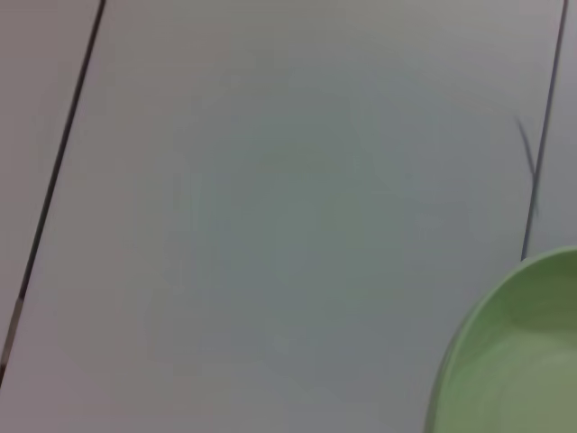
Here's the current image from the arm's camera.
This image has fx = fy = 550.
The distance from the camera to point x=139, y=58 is 0.414 m.
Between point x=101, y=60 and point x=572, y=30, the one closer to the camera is point x=101, y=60.
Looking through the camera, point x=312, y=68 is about 0.451 m away.
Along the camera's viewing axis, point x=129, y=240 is 0.405 m out.
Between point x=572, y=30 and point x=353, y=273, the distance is 0.306 m.
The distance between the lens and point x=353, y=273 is 0.449 m.
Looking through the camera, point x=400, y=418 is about 0.450 m away.
